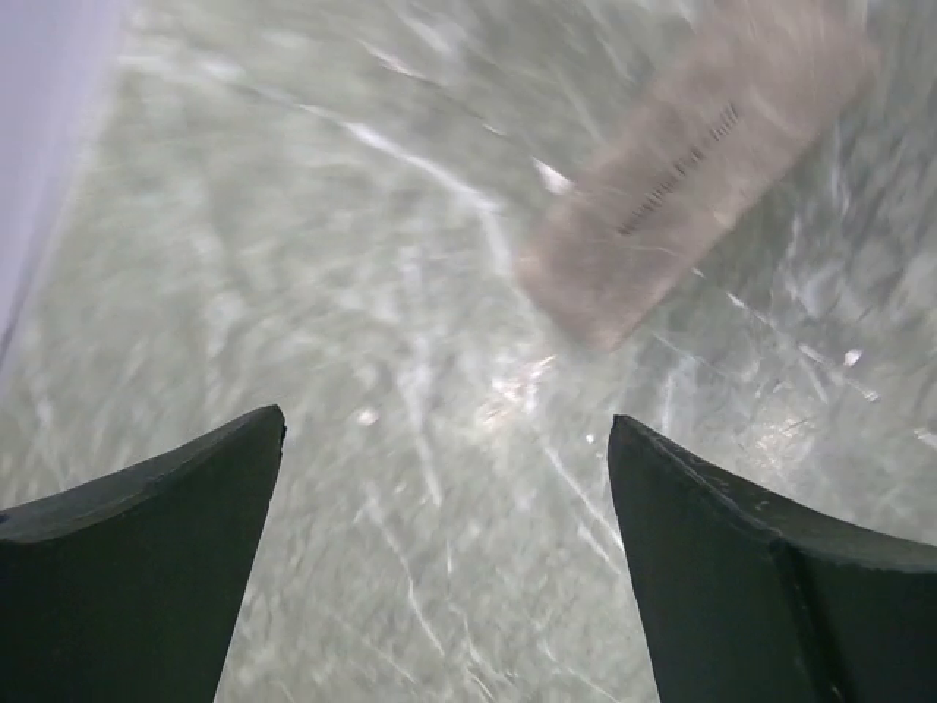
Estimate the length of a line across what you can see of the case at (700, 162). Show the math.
Physical span ≈ 6.3 cm
Edge pixels: (635, 107), (751, 204)
Apparent span = √((751 - 635)² + (204 - 107)²) = 151 px
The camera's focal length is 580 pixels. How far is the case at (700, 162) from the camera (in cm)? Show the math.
Depth = focal length · physical span / apparent span = 580 · 6.3 / 151 = 24.2 cm
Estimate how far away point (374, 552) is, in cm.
37.2
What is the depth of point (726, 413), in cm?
28.3
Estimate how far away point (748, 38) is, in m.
0.222
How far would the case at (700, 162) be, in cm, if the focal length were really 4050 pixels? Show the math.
Depth = focal length · physical span / apparent span = 4050 · 6.3 / 151 = 169.0 cm
